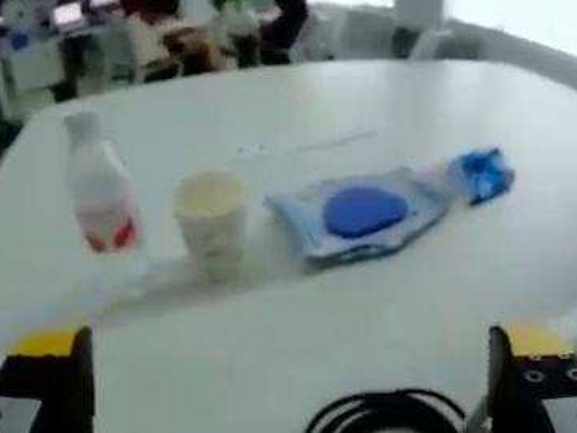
Looking at this photo, what's the depth of the spot at column 458, row 259?
Maybe 13.2 inches.

Looking at this photo, what's the depth of the spot at column 246, row 353?
Maybe 9.9 inches.

Looking at this photo, what's the depth of the spot at column 267, row 37?
Maybe 95.7 inches.

Looking at this photo, what's the depth of the spot at column 426, row 132?
Maybe 24.2 inches.

Looking at this photo, what's the depth of the spot at column 285, row 235?
Maybe 14.6 inches.

Looking at this photo, what's the depth of the spot at column 409, row 221?
Maybe 15.1 inches.

